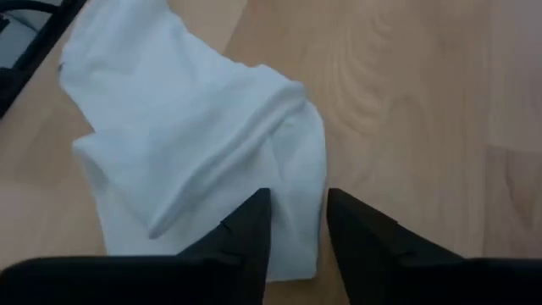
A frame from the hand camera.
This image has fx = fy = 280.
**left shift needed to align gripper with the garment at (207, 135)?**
yep

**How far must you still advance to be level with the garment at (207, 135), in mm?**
19 mm

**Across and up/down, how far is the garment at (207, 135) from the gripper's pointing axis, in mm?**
left 38 mm, up 22 mm

